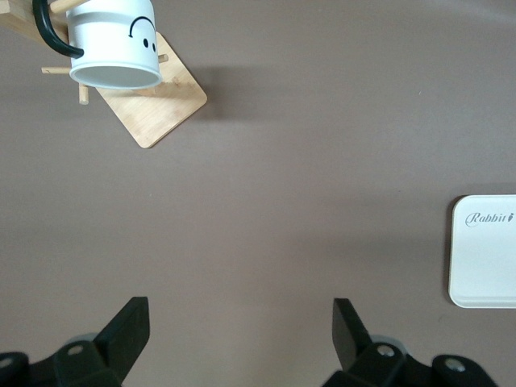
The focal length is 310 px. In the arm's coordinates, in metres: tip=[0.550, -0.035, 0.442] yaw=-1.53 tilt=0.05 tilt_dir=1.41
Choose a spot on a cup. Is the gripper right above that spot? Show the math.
Cup: at (111, 48)
Spot straight below the gripper: (267, 210)
Error right in the picture ≈ -0.143 m
Error up in the picture ≈ 0.200 m
Picture right, in the arm's axes = (cos(yaw), sin(yaw)) = (cos(-1.53), sin(-1.53)) = (0.041, -0.999)
Picture up, in the arm's axes = (-sin(yaw), cos(yaw)) = (0.999, 0.041)
Move = error right * picture right + error up * picture up = -0.143 * (0.041, -0.999) + 0.200 * (0.999, 0.041) = (0.194, 0.151) m
Goal = tip + move = (0.550, -0.035) + (0.194, 0.151) = (0.744, 0.116) m
Length of the move = sqrt(0.194^2 + 0.151^2) = 0.246 m
Lined up (within 0.02 m)? 0.246 >= 0.02, so no
